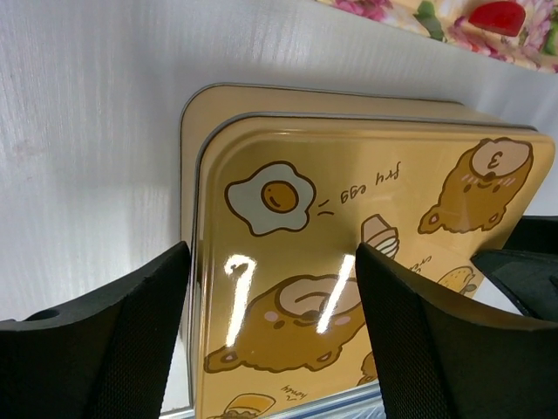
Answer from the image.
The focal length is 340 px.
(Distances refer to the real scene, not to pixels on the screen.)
Question: Distance, the spot at (168, 186) to the spot at (187, 74)? Tell me briefly.
Answer: Estimated: 54 mm.

Question: Tell me the distance from the camera to the spot at (168, 186). Tell me briefly.
Answer: Maybe 169 mm.

Question: I'd like the distance from the camera to the spot at (37, 57). Tell me briefly.
Answer: Depth: 123 mm.

Question: Which is nearer in depth, the spot at (441, 173) or the spot at (162, 350)? Tell me briefly.
Answer: Pretty sure it's the spot at (162, 350).

Question: Determine the distance from the spot at (441, 173) to the spot at (396, 264). Tell me briefly.
Answer: Close to 56 mm.

Question: Tell me the distance from the viewpoint to the spot at (67, 146). Tell me briefly.
Answer: Around 142 mm.

Question: Depth of the spot at (396, 264) from the viewer? Tell me briefly.
Answer: Estimated at 117 mm.

